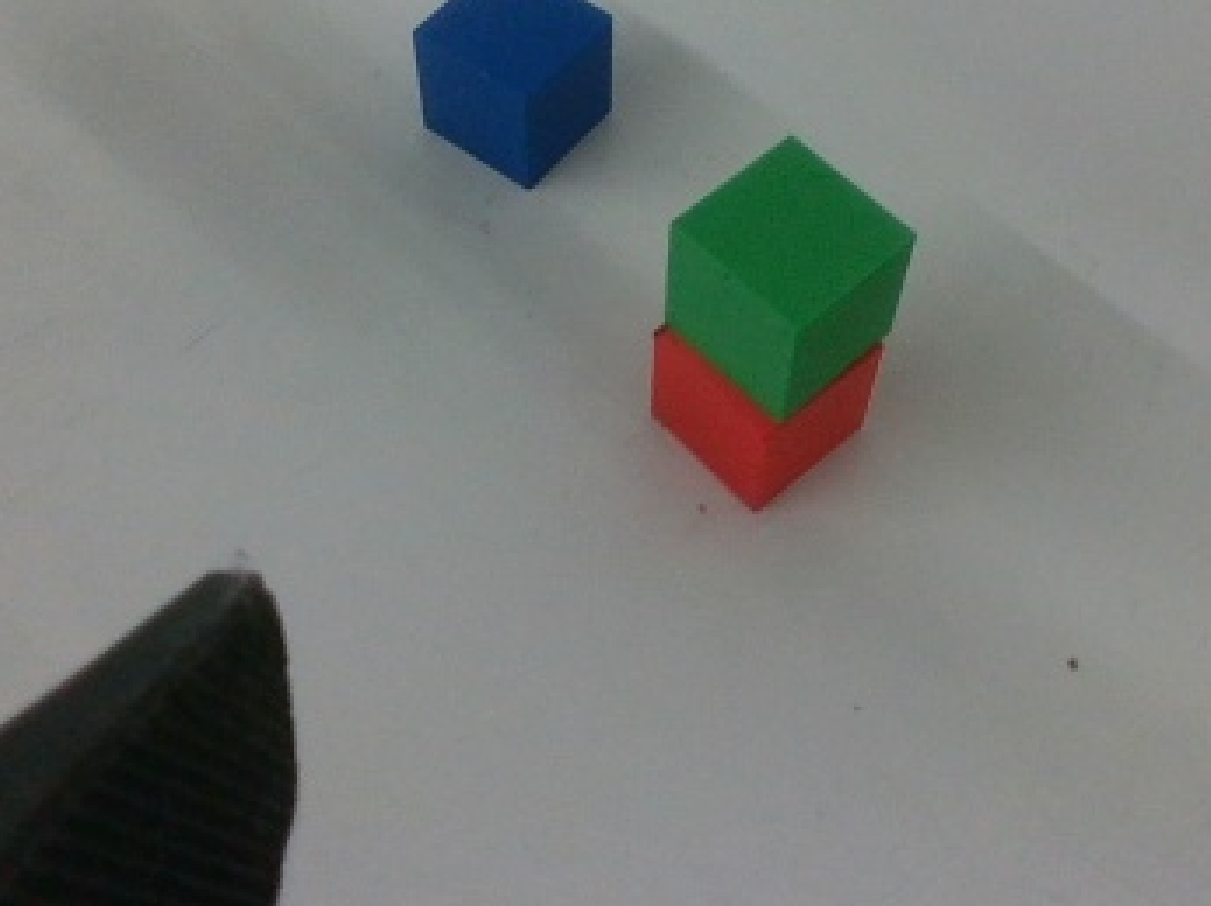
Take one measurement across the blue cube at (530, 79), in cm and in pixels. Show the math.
True span ≈ 7.1 cm
Endpoints: (431, 18), (598, 121)
Apparent span = √((598 − 431)² + (121 − 18)²) = 196 px
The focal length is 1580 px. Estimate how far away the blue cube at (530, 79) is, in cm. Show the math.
Distance from the camera = focal length × true span ÷ apparent span = 1580 × 7.1 ÷ 196 = 57.2 cm
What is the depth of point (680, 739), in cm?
46.6
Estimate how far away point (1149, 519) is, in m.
0.516
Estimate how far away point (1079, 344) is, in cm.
55.2
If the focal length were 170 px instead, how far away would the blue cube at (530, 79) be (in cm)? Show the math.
Distance from the camera = focal length × true span ÷ apparent span = 170 × 7.1 ÷ 196 = 6.2 cm
